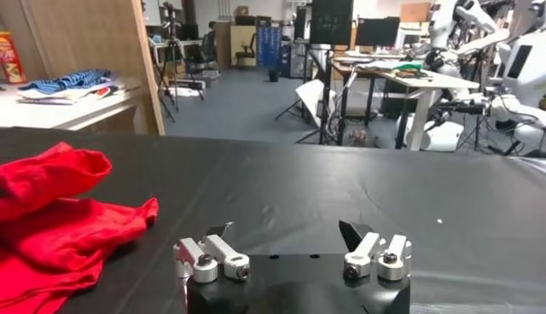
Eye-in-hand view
the spot at pixel (357, 71) camera distance (m) = 1.94
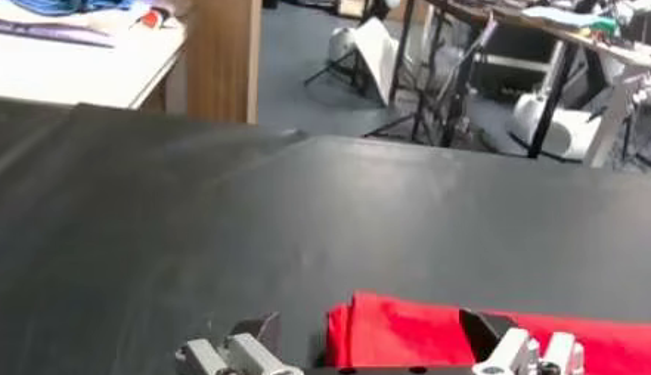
the spot at pixel (334, 104) camera distance (m) = 2.99
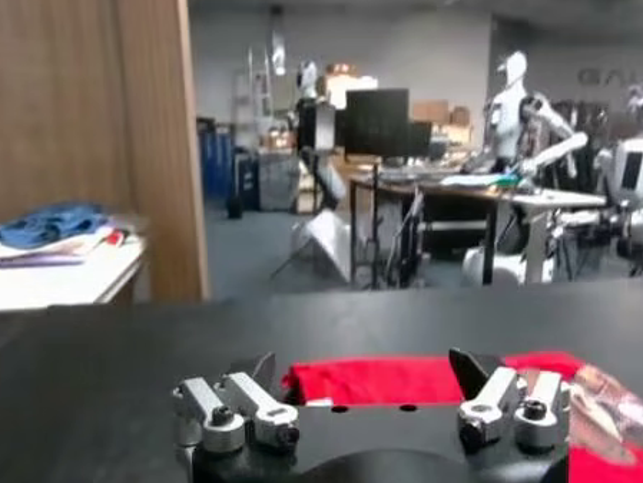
the spot at pixel (637, 65) camera distance (m) = 6.30
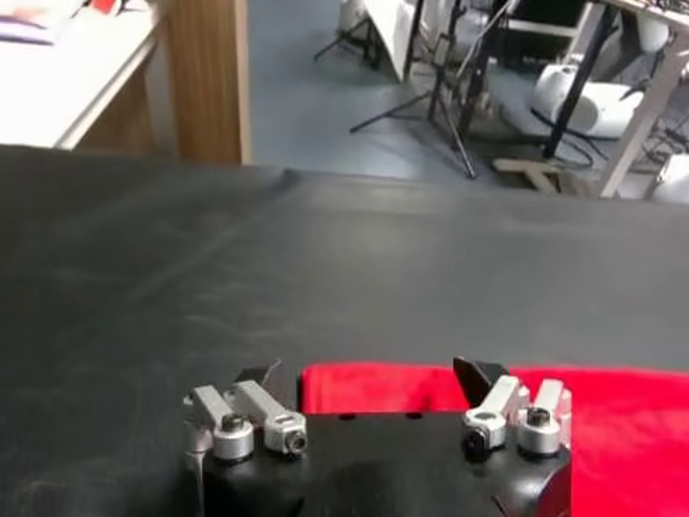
the spot at pixel (185, 77) camera distance (m) = 0.85
